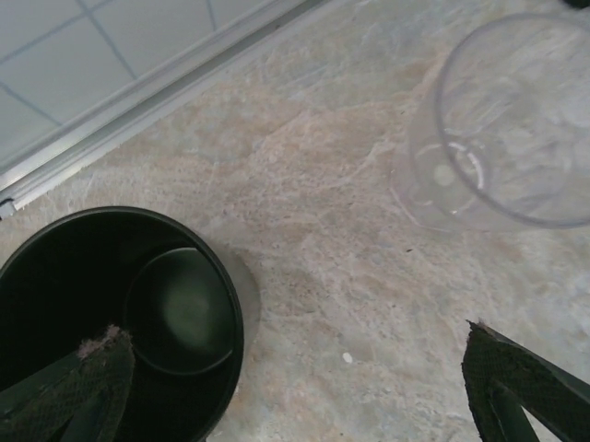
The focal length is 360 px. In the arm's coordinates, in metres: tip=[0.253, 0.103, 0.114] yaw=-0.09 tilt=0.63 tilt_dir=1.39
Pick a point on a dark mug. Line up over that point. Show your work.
Dark mug: at (120, 304)
Where the gripper would land: (286, 310)
Gap right in the picture: about -0.090 m
Gap up in the picture: about 0.005 m
Picture right, in the arm's axes = (cos(yaw), sin(yaw)) = (cos(-0.09), sin(-0.09)) = (0.996, -0.090)
Picture up, in the arm's axes = (-sin(yaw), cos(yaw)) = (0.090, 0.996)
Move = gap right * picture right + gap up * picture up = -0.090 * (0.996, -0.090) + 0.005 * (0.090, 0.996) = (-0.089, 0.013) m
Goal = tip + move = (0.253, 0.103) + (-0.089, 0.013) = (0.164, 0.116) m
Distance to move = sqrt((-0.089)^2 + 0.013^2) = 0.090 m
Lined up already (within 0.02 m)? 0.090 >= 0.02, so no
